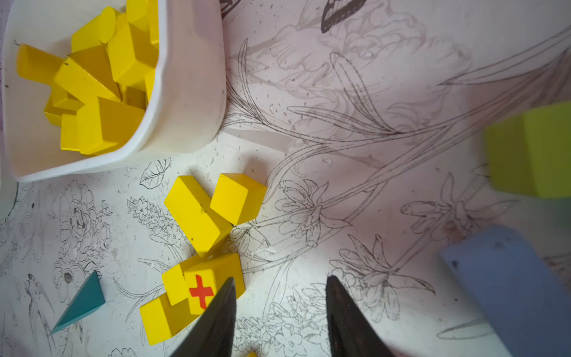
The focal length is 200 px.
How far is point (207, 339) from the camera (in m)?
0.063
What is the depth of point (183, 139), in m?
0.137
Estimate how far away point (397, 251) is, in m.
0.114
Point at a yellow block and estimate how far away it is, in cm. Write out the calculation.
Location: (238, 195)
Edges: (214, 190), (260, 207)
Size in the image = sqrt((260 - 214)**2 + (207 - 190)**2) = 49 px
Real size ~ 3.3 cm
Depth = focal length * real size / size in the image = 200 * 3.3 / 49 = 13.5 cm
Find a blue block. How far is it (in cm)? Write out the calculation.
Location: (88, 300)
Edges: (71, 301), (90, 314)
Size in the image = sqrt((90 - 71)**2 + (314 - 301)**2) = 23 px
Real size ~ 2.5 cm
Depth = focal length * real size / size in the image = 200 * 2.5 / 23 = 21.7 cm
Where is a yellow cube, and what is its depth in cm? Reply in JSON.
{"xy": [165, 317], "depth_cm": 15.2}
